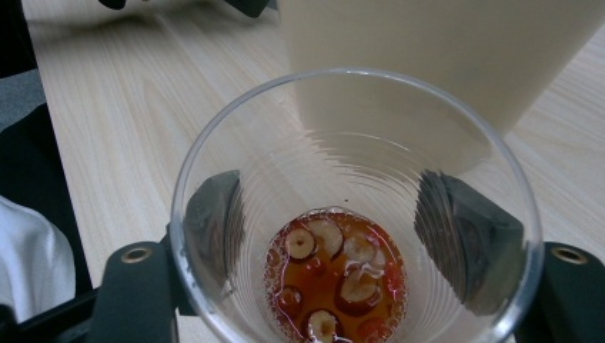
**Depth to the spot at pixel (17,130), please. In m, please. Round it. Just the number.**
0.30

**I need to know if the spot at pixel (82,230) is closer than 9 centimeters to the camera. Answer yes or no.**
no

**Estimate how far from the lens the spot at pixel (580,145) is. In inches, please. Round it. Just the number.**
7

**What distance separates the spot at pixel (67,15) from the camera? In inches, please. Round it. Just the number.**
12

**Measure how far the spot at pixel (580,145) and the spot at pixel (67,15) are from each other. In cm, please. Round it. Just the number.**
43

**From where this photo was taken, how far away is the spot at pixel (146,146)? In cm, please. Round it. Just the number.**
19

